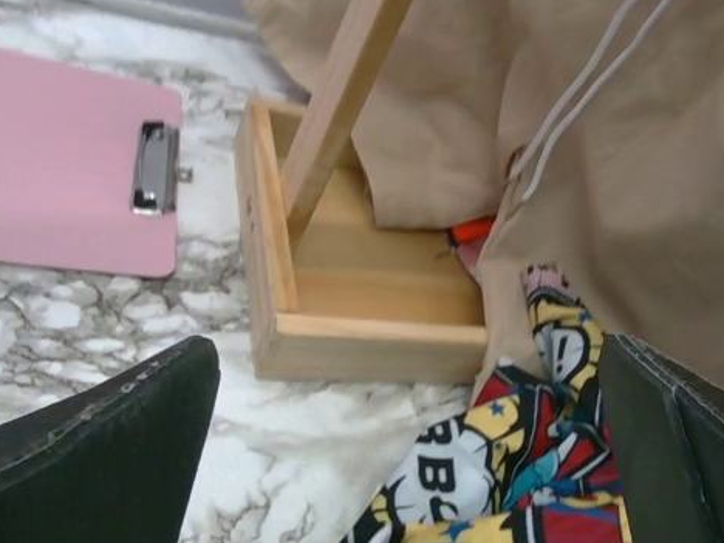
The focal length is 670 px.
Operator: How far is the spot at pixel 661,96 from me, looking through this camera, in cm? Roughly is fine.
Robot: 43 centimeters.
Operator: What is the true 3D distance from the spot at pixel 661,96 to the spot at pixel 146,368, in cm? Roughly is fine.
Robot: 41 centimeters.
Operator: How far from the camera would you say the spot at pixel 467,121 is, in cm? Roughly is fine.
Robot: 59 centimeters.
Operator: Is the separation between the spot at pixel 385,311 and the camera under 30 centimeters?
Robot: No.
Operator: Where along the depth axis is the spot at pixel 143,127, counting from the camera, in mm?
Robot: 549 millimeters.
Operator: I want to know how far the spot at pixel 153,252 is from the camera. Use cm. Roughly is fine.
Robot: 48 centimeters.
